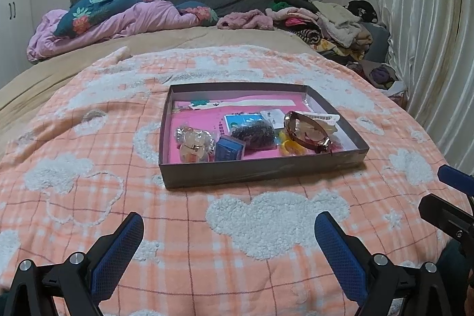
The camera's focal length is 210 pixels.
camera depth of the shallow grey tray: 10 inches.
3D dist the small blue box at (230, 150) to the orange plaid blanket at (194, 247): 5 inches.
